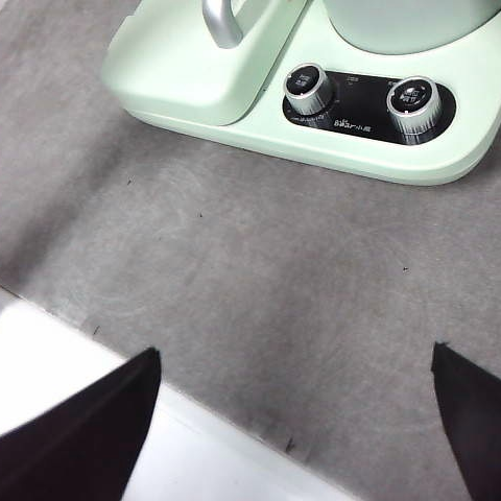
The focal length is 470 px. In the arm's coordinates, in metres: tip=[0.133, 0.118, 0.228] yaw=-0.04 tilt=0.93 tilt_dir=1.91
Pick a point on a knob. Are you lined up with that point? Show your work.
Knob: pixel (308, 88)
Going straight down, the gripper lands at: (443, 438)
Gap right in the picture ≈ -0.050 m
Gap up in the picture ≈ 0.234 m
Picture right, in the arm's axes = (cos(yaw), sin(yaw)) = (cos(-0.04), sin(-0.04)) = (0.999, -0.040)
Picture up, in the arm's axes = (-sin(yaw), cos(yaw)) = (0.040, 0.999)
Move = gap right × picture right + gap up × picture up = -0.050 × (0.999, -0.040) + 0.234 × (0.040, 0.999) = (-0.041, 0.236) m
Goal = tip + move = (0.133, 0.118) + (-0.041, 0.236) = (0.092, 0.354) m
Length of the move = √((-0.041)² + 0.236²) = 0.240 m
Lined up (within 0.02 m)? 0.240 ≥ 0.02, so no
